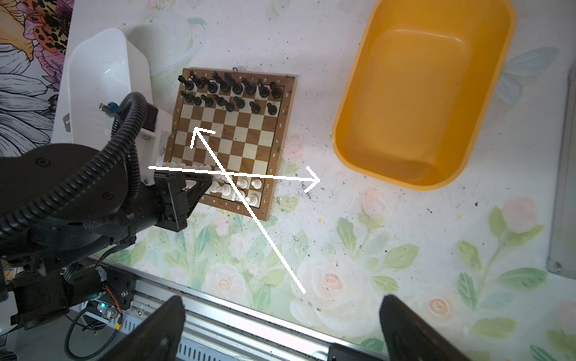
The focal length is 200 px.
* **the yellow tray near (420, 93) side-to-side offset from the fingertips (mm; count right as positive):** 216
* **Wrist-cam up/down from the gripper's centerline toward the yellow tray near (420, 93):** up
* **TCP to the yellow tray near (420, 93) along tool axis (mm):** 275
